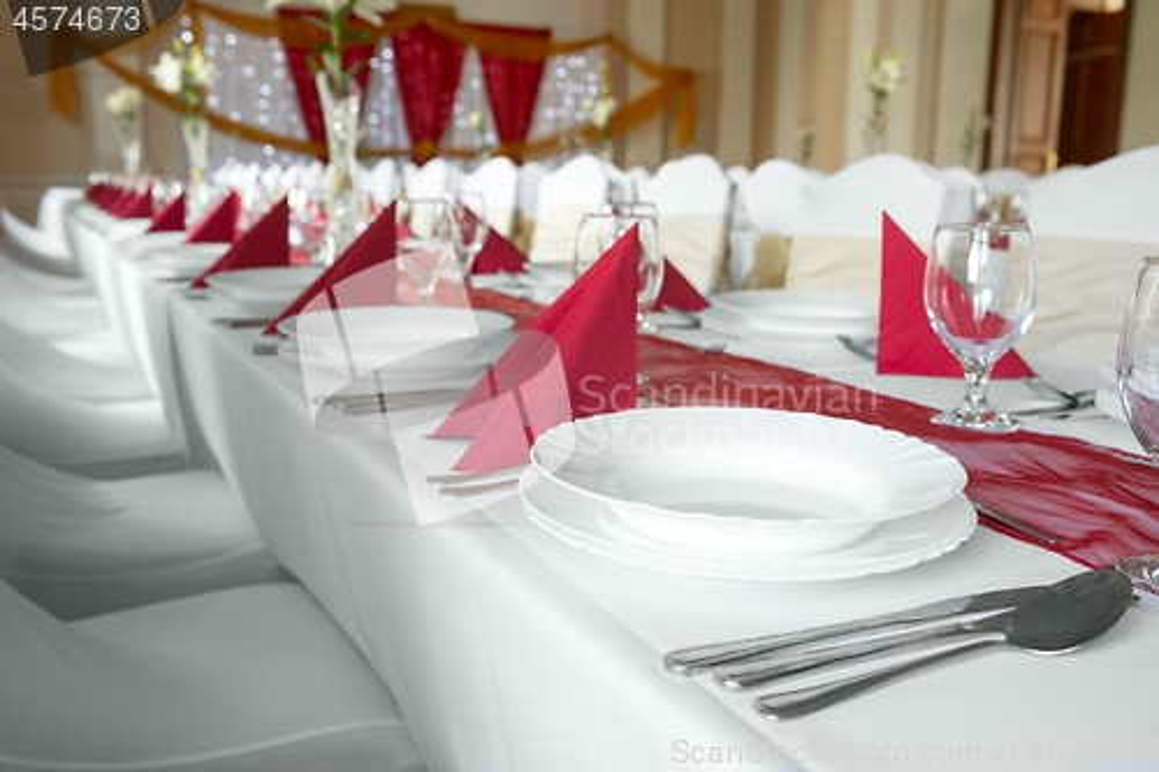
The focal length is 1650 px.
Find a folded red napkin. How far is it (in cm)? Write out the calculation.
Position in the image: (557, 367)
Edges: (460, 469), (638, 242)
Apparent span = sqrt((638 - 460)**2 + (469 - 242)**2) = 288 px
Real span ~ 20.3 cm
Depth = focal length * real span / apparent span = 1650 * 20.3 / 288 = 116.3 cm
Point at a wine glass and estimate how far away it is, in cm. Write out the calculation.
Position in the image: (979, 307)
Edges: (977, 430), (983, 223)
Apparent span = sqrt((983 - 977)**2 + (430 - 223)**2) = 207 px
Real span ~ 15.3 cm
Depth = focal length * real span / apparent span = 1650 * 15.3 / 207 = 122.0 cm
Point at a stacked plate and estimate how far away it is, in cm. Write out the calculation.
Position in the image: (747, 492)
Edges: (520, 483), (970, 506)
Apparent span = sqrt((970 - 520)**2 + (506 - 483)**2) = 451 px
Real span ~ 26.3 cm
Depth = focal length * real span / apparent span = 1650 * 26.3 / 451 = 96.2 cm
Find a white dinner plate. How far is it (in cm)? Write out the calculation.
Position in the image: (821, 566)
Edges: (529, 515), (956, 548)
Apparent span = sqrt((956 - 529)**2 + (548 - 515)**2) = 428 px
Real span ~ 23.2 cm
Depth = focal length * real span / apparent span = 1650 * 23.2 / 428 = 89.4 cm
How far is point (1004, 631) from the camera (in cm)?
82.8
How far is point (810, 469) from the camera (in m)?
1.011
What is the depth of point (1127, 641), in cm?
84.0
